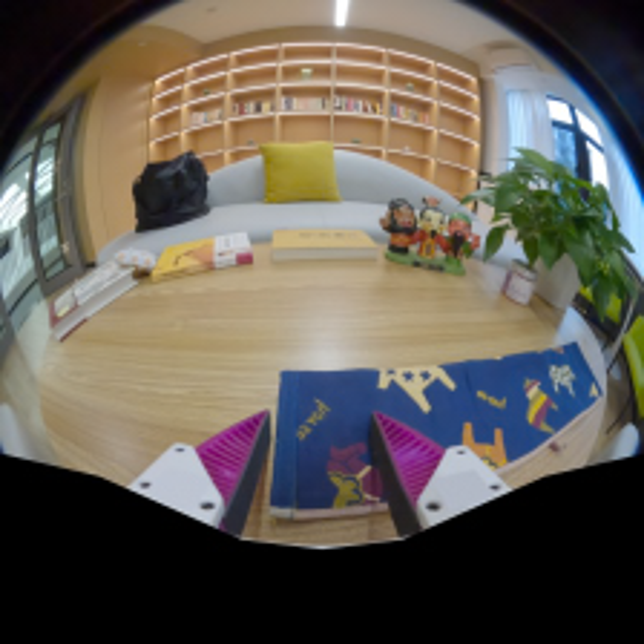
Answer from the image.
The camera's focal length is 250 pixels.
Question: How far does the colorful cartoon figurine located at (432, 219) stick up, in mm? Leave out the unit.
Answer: 126

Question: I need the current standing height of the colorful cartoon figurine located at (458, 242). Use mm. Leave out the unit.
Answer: 109

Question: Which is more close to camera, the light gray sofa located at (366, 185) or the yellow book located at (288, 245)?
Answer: yellow book

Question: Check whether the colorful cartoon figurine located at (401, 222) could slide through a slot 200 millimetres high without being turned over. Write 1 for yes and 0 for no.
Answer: 1

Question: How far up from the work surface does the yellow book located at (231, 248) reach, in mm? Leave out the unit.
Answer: 20

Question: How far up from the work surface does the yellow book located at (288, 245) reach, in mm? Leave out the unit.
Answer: 27

